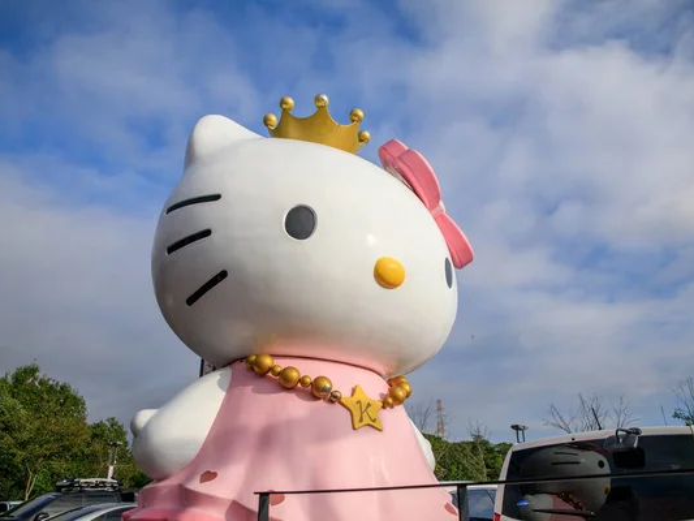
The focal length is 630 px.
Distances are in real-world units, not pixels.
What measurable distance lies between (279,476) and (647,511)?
249 cm

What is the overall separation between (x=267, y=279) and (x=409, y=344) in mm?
1437

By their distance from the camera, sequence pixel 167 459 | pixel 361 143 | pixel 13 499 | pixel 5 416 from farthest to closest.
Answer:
pixel 13 499, pixel 5 416, pixel 361 143, pixel 167 459

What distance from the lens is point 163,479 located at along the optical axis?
4.98 m

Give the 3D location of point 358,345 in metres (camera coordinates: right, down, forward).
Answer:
(0.10, 0.72, 5.29)

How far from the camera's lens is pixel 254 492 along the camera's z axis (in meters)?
4.27

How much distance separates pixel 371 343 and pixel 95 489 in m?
5.88

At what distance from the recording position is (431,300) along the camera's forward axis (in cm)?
547

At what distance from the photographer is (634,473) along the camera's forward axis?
99.3 inches

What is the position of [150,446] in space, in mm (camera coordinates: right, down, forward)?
(-1517, 1432, 4842)

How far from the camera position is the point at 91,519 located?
665cm

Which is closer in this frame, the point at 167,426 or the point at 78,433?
the point at 167,426

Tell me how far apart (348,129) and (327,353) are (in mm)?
2227

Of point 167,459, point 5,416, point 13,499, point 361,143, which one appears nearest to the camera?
point 167,459

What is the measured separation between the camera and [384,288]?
5.11m

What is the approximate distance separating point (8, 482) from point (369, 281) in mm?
29797

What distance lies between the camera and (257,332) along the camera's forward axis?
5191mm

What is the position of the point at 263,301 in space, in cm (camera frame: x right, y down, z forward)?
(-67, 33, 501)

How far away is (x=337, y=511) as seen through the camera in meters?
4.57

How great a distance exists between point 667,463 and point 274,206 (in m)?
3.27

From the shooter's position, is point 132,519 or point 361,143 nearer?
point 132,519

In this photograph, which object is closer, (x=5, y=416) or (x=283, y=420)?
(x=283, y=420)

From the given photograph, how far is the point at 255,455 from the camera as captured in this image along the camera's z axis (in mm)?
4831
